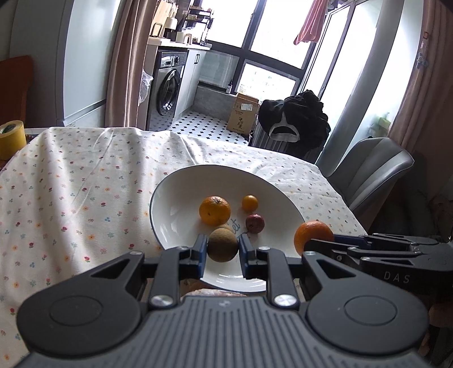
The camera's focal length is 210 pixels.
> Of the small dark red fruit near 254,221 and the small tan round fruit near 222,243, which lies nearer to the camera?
The small tan round fruit
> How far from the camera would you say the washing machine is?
147.2 cm
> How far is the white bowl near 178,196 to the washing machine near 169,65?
161.3 cm
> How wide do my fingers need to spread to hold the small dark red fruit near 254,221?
2.6 cm
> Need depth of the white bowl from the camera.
27.9 cm
